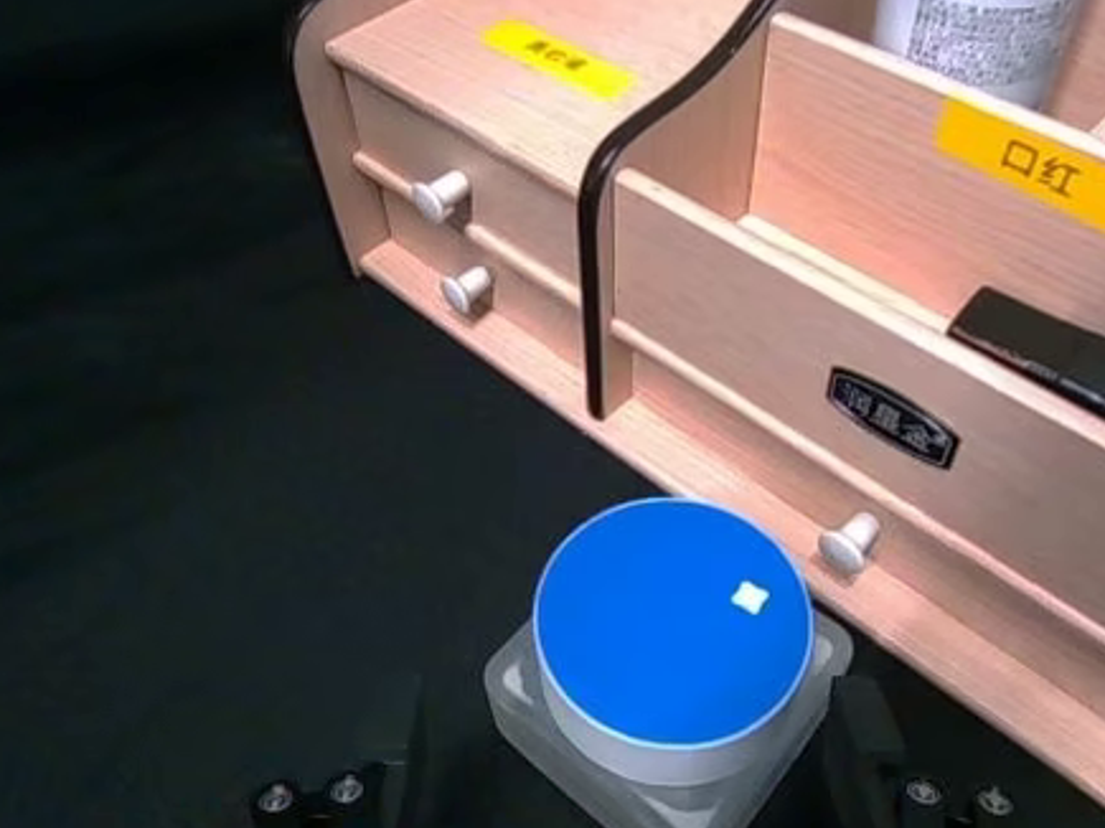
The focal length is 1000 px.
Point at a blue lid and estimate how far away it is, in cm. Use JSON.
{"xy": [674, 613], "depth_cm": 19.2}
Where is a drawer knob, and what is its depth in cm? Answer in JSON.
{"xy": [438, 199], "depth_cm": 27.0}
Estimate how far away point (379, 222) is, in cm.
33.2
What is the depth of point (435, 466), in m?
0.286
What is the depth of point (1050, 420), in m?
0.176
